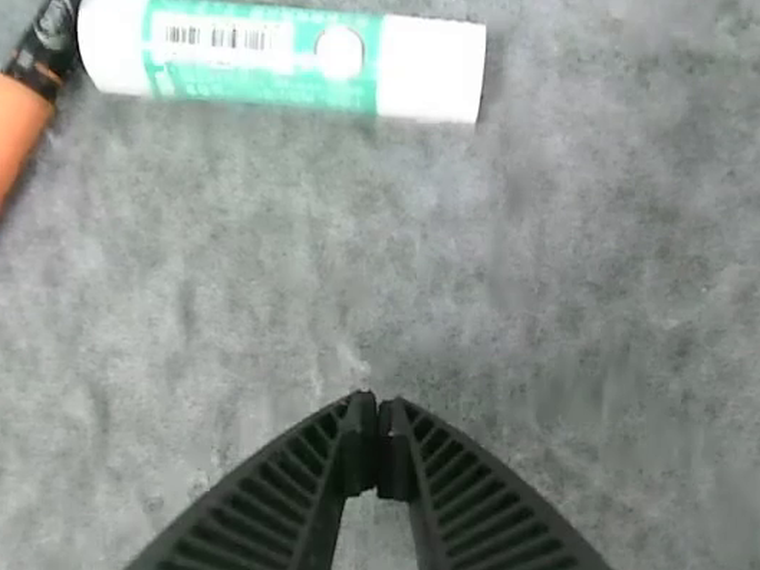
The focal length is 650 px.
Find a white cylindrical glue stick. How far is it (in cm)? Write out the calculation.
Location: (279, 58)
Edge pixels: (78, 38), (482, 74)
Apparent size = sqrt((482 - 78)^2 + (74 - 38)^2) = 406 px
Actual size ≈ 7.9 cm
Depth = focal length * actual size / apparent size = 650 * 7.9 / 406 = 12.6 cm
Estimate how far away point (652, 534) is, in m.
0.133
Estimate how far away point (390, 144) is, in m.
0.143
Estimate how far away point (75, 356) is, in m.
0.137
